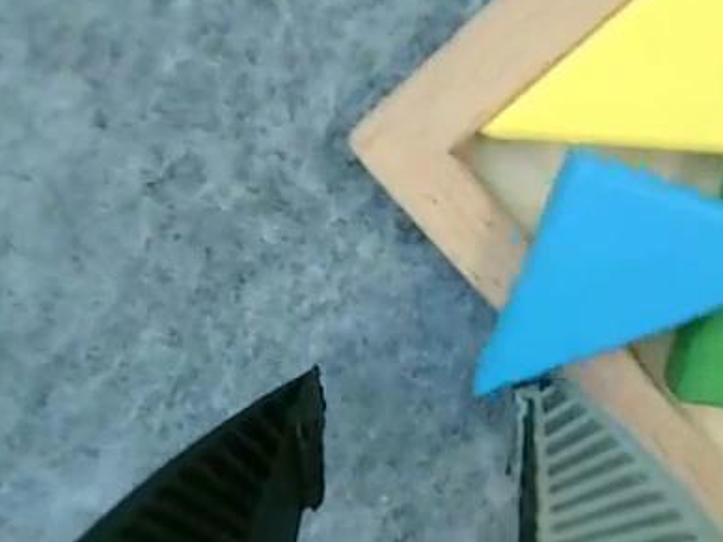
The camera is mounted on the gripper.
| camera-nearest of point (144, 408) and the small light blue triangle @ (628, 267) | small light blue triangle @ (628, 267) |
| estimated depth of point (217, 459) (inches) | 4.2 |
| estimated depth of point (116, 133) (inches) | 4.6 |
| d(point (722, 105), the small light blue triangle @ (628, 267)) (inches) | 0.9 |
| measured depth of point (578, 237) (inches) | 4.0 |
